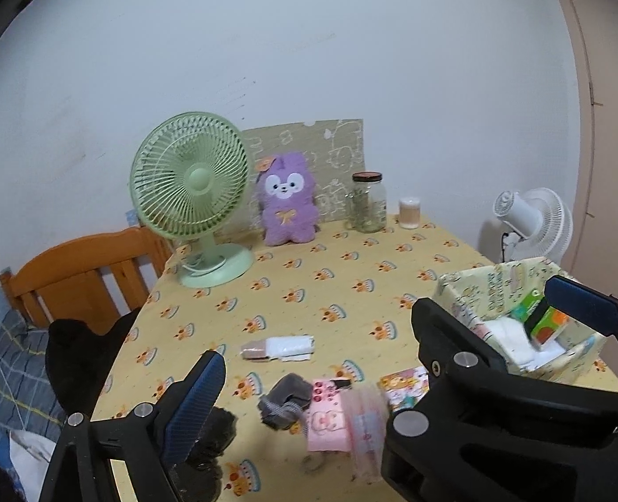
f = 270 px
Q: How far into the scene is pixel <285, 219>, counting from the camera (m)?
A: 0.611 metres
Q: Could you figure out which of pixel <359, 488> and pixel <395, 228> is farther away?
A: Pixel <395, 228>
Q: Depth reading at pixel <264, 73> (m)?
A: 0.567 metres
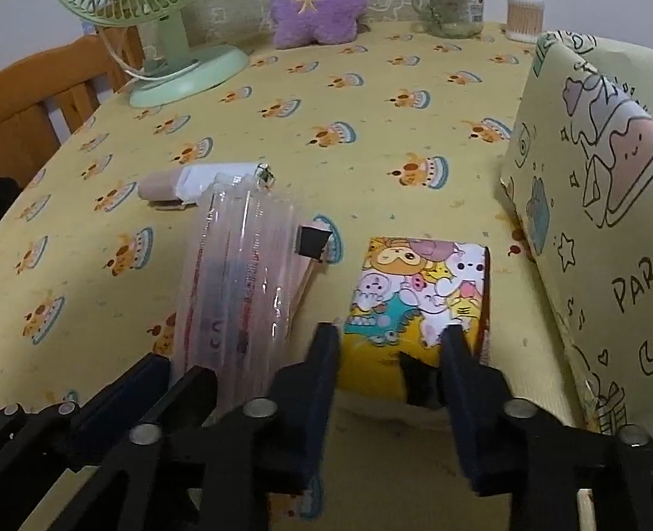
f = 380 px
Q: How far into the scene is pixel <338, 242>, counting from the camera (m)?
A: 0.195 metres
Q: Could you figure out which of pixel <596, 40> and pixel <454, 121> is farther away?
A: Pixel <454, 121>
Q: Depth reading at pixel <132, 158> (m)?
A: 0.309 metres
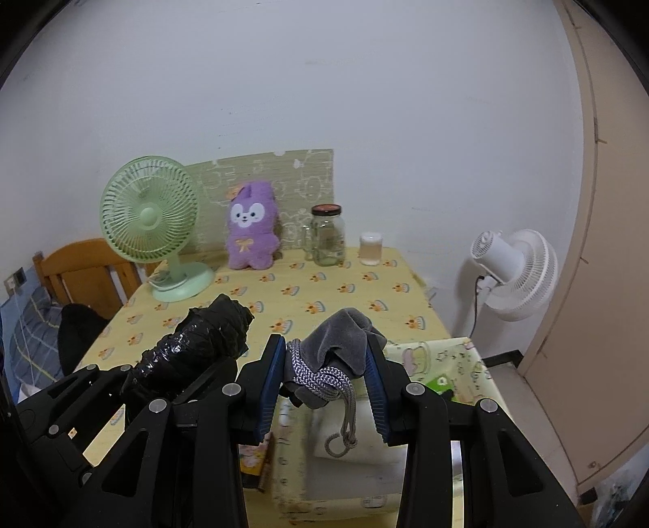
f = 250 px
Q: How far into the scene is pixel <123, 370>, counting from the camera (m)?
A: 0.100 metres
Q: Could you figure out which of pixel <118, 278> and pixel <314, 394> is farther away?
A: Pixel <118, 278>
Q: Depth reading at pixel <347, 120> (m)?
A: 0.545 metres
